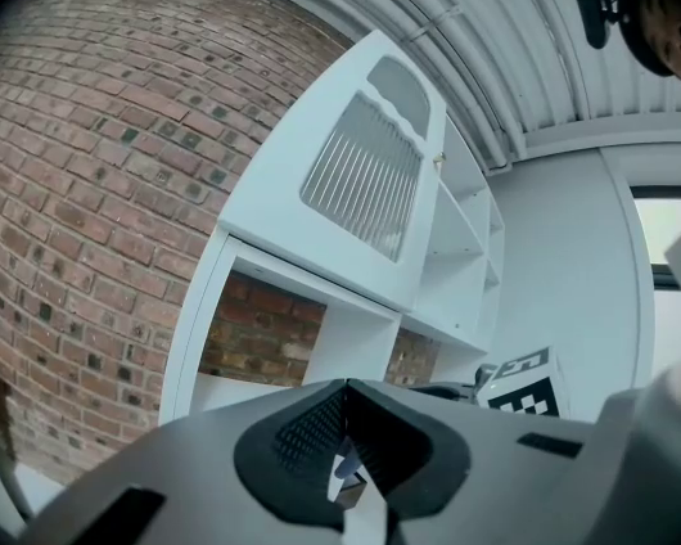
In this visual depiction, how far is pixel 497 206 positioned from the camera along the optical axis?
1174 mm

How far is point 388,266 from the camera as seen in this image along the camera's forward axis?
277 mm

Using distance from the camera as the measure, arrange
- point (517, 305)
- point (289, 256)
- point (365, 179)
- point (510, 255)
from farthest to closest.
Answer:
point (510, 255) > point (517, 305) > point (365, 179) > point (289, 256)

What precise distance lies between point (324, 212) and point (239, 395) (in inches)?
14.28

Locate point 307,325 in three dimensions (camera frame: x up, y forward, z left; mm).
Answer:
(-156, 551, 97)

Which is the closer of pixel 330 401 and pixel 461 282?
pixel 330 401

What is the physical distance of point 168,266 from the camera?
360 mm

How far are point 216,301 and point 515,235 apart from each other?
155.4cm

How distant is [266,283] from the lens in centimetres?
48.8

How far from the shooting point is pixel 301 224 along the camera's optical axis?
0.20 meters

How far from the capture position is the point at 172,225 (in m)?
0.36

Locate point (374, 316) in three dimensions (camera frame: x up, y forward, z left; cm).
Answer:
(-8.2, 34.8, -6.3)

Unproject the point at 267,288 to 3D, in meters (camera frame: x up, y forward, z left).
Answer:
(-0.041, 0.490, 0.190)

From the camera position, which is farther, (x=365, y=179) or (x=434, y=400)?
(x=365, y=179)

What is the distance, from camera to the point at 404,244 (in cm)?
30.2

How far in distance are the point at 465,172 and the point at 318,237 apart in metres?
0.77

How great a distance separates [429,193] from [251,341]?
21.16 inches

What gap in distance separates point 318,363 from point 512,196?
1.68m

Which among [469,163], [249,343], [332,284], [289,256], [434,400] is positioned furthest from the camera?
[469,163]

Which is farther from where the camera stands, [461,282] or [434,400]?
[461,282]

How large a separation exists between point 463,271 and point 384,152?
54.3cm

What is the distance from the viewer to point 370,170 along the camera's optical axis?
10.69 inches

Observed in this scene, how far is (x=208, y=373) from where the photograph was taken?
15.55 inches
